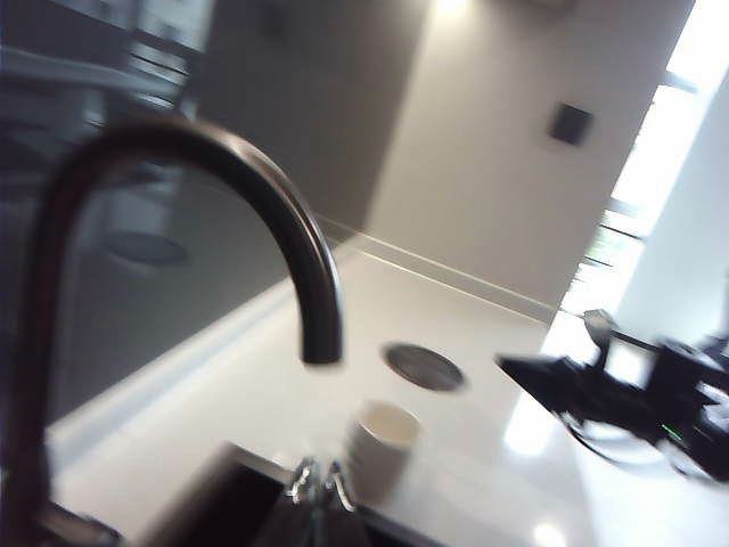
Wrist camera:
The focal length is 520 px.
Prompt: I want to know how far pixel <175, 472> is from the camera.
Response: about 57.8 centimetres

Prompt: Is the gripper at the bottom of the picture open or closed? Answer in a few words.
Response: It looks nearly closed.

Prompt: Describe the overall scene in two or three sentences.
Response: A tilted, blurry view shows a glossy white countertop with a dark curved faucet in the foreground and a pale cylindrical container nearby. A dark round disc is set in the counter, and black equipment with cables is on the right. Behind the counter are a dark reflective surface and a plain wall, with bright windows to the right.

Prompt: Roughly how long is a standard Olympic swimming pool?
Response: An Olympic swimming pool is 50 meters long.

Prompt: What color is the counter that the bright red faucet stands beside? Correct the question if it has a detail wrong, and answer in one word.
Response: Dark (faucet)

